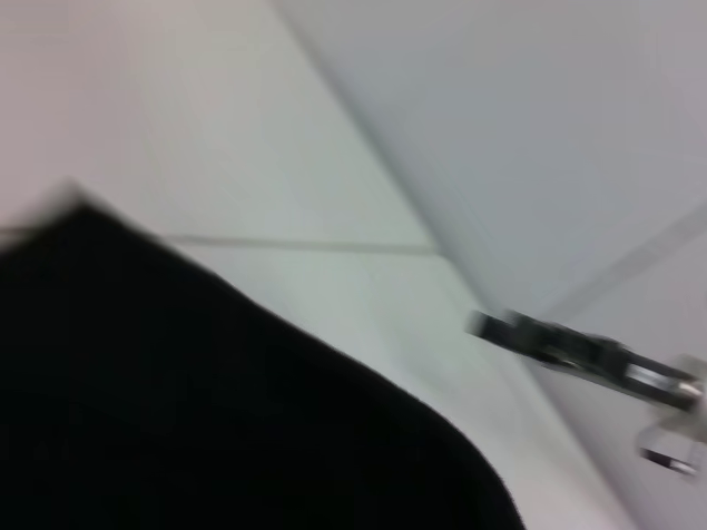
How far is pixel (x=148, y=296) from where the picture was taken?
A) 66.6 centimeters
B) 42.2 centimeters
B
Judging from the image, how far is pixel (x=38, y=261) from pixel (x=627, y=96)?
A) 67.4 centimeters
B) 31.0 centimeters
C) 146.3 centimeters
A
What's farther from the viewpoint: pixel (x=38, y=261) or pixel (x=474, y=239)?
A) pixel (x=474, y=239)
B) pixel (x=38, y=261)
A
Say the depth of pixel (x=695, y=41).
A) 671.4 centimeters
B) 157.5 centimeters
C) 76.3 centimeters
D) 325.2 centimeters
C
